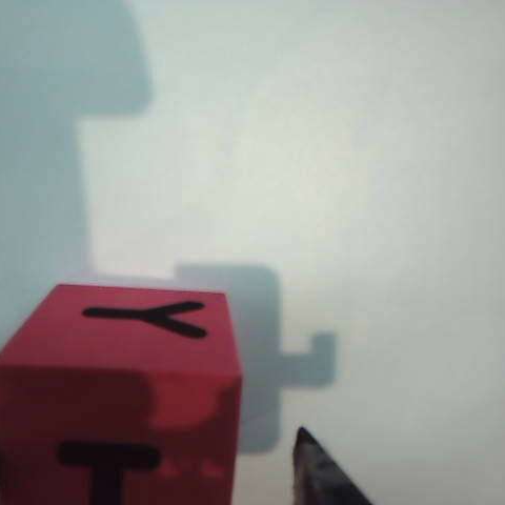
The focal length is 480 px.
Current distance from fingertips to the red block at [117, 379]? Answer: 17 millimetres
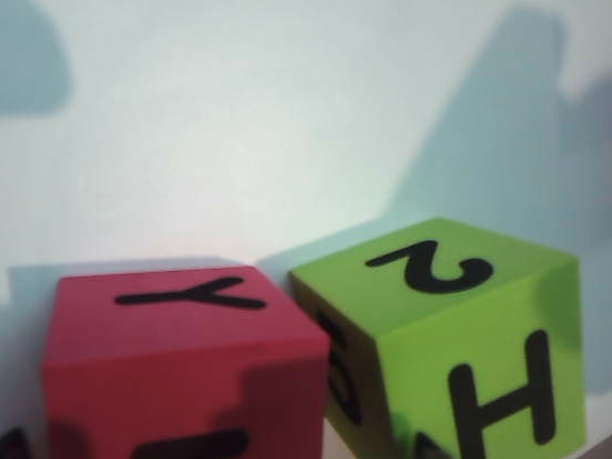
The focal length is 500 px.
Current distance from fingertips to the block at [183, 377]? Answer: 19 millimetres
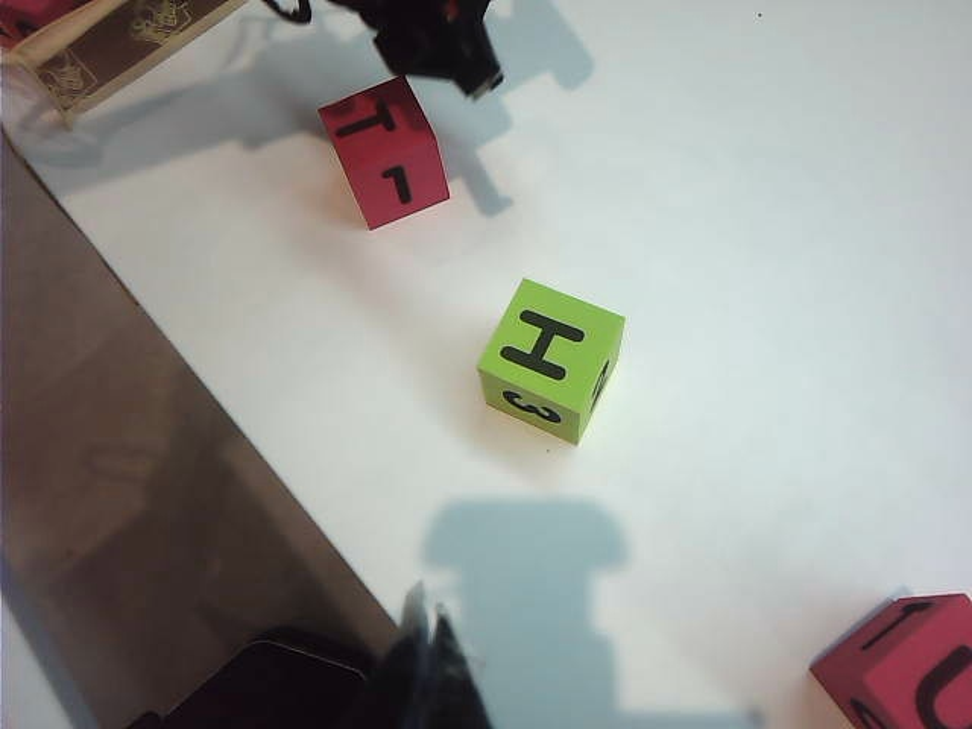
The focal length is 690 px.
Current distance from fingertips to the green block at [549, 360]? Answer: 212 millimetres
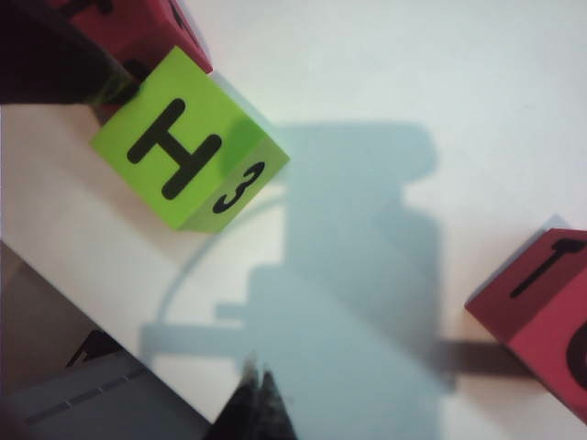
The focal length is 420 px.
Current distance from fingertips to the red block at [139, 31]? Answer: 138 millimetres
